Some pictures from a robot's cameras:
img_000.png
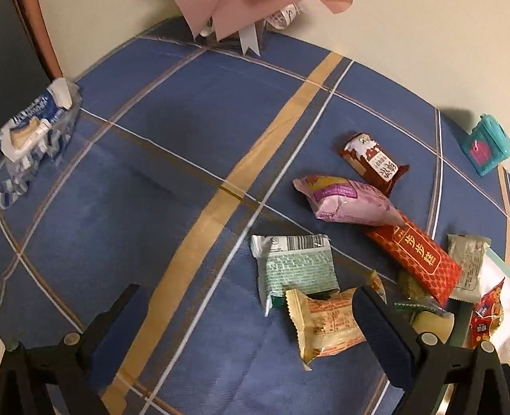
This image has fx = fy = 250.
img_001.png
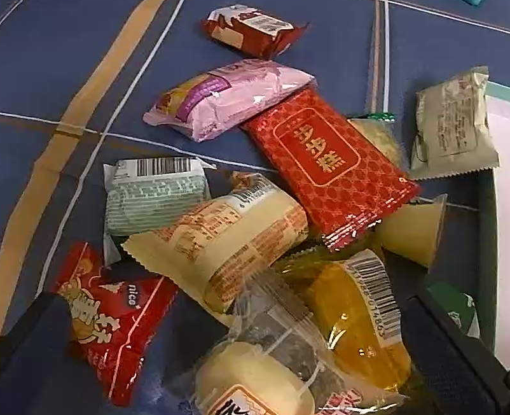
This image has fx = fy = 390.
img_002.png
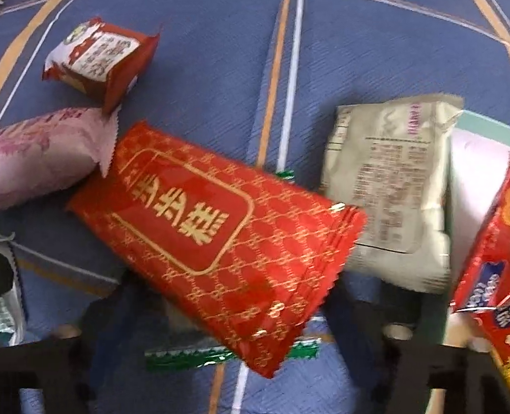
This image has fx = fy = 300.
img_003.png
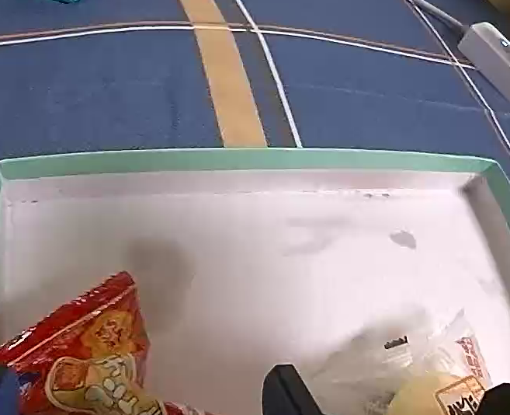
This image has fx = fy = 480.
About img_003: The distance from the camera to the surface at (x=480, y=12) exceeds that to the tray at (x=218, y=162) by 27.8 cm.
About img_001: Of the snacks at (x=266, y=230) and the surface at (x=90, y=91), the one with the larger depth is the surface at (x=90, y=91).
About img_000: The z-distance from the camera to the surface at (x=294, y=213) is 24.4 cm.
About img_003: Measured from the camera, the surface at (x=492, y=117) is 37.2 cm away.
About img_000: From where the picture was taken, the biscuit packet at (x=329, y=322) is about 15.8 cm away.
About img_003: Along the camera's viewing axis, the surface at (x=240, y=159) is 23.3 cm out.
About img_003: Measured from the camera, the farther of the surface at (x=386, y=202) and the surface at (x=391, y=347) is the surface at (x=386, y=202).
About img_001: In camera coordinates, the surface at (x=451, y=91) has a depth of 25.1 cm.
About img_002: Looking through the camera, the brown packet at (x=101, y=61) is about 13.5 cm away.
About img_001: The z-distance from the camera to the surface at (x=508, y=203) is 24.3 cm.
